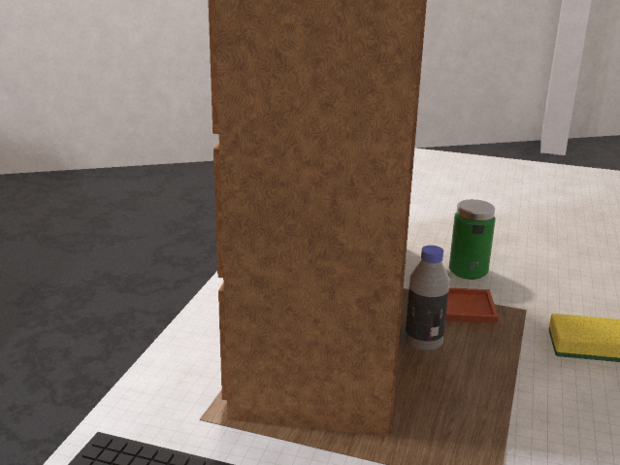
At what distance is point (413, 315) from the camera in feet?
3.38

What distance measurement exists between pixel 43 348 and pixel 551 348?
5.631ft

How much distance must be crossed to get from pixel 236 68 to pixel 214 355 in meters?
0.45

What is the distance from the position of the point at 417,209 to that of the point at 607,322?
53.3 cm

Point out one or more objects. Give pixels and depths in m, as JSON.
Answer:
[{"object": "sponge", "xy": [594, 338], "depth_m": 1.026}, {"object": "jar", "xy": [472, 239], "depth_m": 1.206}, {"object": "bottle", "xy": [427, 301], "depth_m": 1.010}]

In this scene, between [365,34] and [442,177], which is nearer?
[365,34]

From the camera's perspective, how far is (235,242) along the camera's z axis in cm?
79.9

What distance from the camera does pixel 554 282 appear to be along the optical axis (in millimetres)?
1236

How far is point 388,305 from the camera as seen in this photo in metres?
0.80

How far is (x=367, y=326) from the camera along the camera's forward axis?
0.82 metres

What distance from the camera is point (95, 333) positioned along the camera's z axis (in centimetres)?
238.3

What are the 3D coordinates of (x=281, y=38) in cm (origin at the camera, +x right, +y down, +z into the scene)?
(-2.7, -18.3, 70.3)

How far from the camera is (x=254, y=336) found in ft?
2.77

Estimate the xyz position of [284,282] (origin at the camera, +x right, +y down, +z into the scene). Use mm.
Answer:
(-27, 55, 810)

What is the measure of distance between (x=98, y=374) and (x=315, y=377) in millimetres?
1487

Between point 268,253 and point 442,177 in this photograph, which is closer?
point 268,253

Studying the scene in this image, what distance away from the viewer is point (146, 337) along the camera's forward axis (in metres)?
2.37

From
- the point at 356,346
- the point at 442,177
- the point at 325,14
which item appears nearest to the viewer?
the point at 325,14
